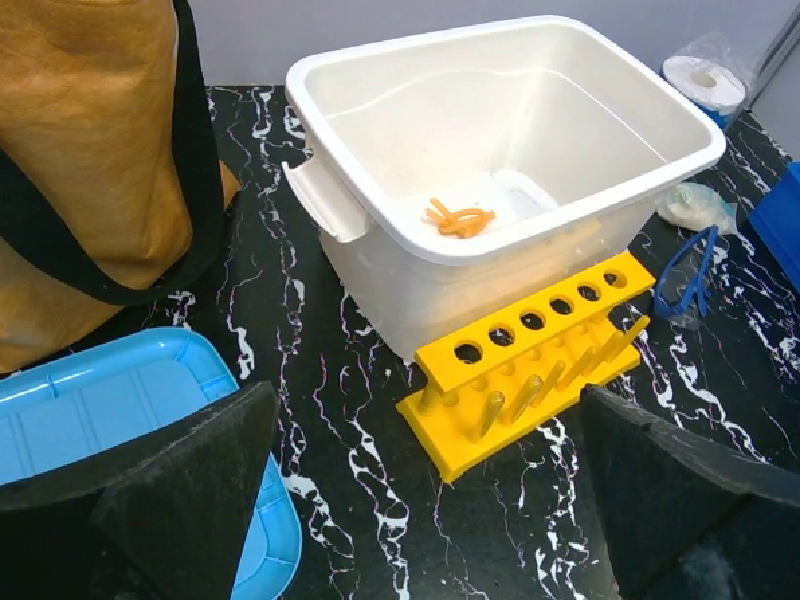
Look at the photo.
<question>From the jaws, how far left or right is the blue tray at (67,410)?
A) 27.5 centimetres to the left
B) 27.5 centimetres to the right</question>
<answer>A)</answer>
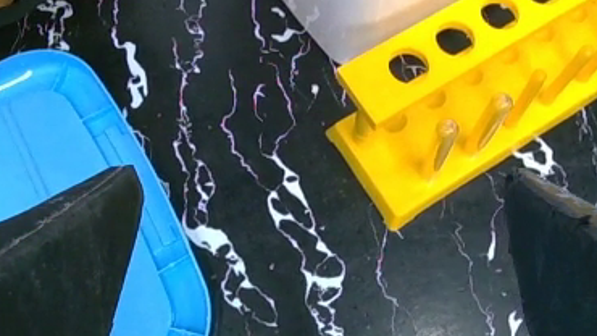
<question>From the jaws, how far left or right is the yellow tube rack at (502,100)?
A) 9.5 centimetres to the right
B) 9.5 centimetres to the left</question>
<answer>A)</answer>
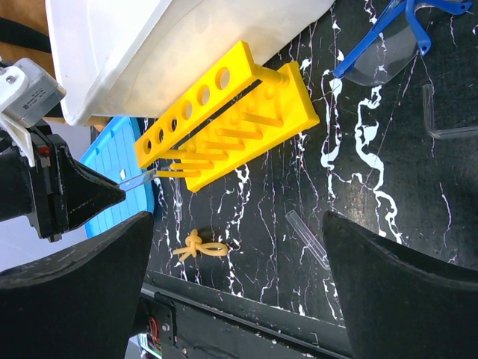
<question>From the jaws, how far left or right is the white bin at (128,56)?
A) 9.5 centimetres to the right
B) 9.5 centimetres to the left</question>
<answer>B)</answer>
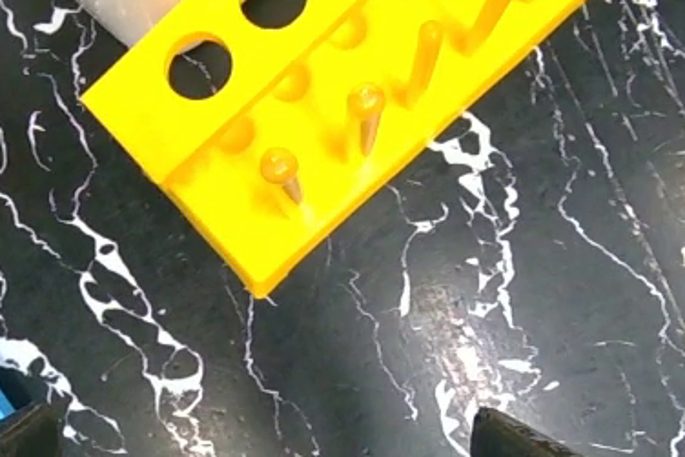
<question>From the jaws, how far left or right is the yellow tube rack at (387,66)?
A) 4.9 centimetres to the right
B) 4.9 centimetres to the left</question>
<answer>A)</answer>
